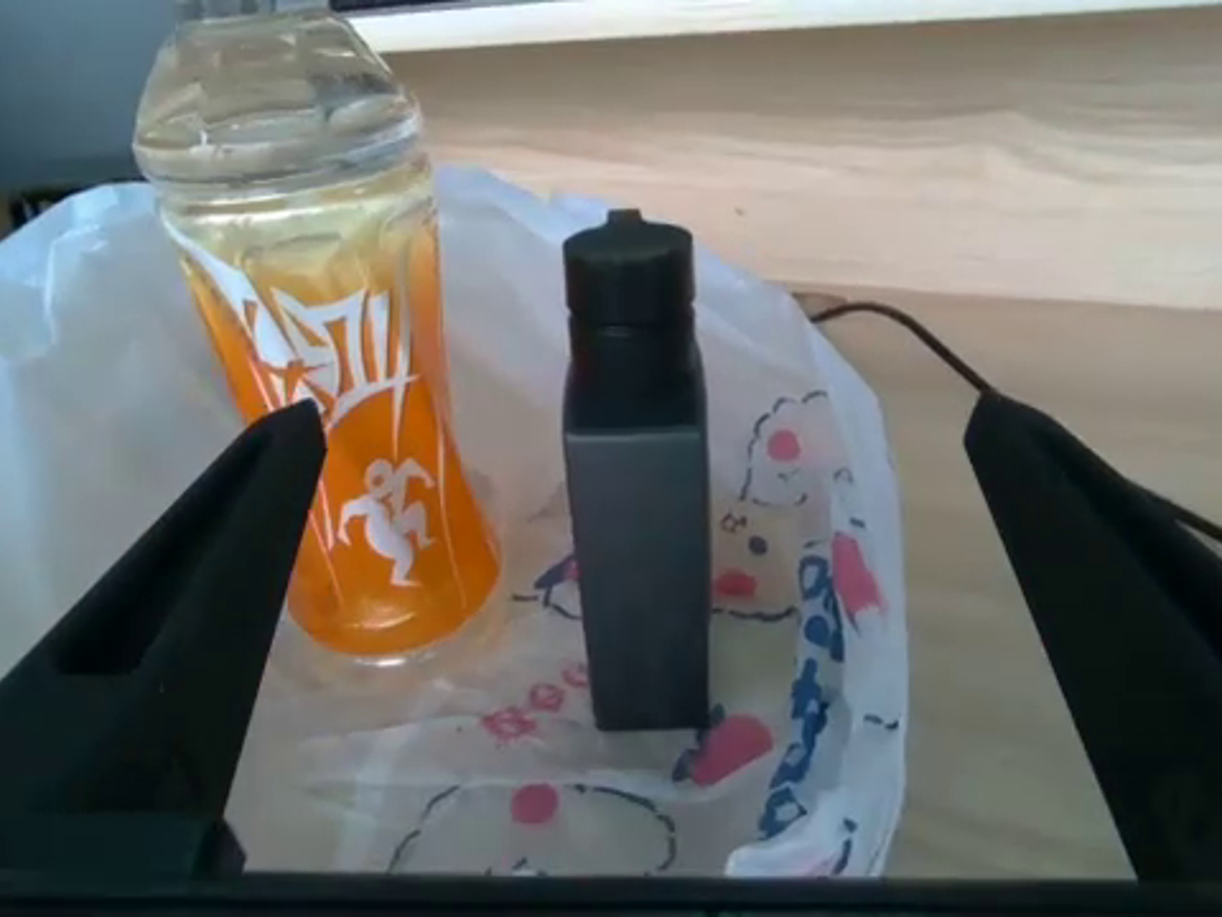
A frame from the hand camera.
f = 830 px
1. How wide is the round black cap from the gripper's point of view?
roughly 0.030 metres
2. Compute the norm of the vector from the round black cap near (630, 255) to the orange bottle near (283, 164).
Estimated: 0.079 metres.
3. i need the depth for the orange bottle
Roughly 0.179 metres from the viewpoint.
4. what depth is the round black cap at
0.192 metres, roughly.
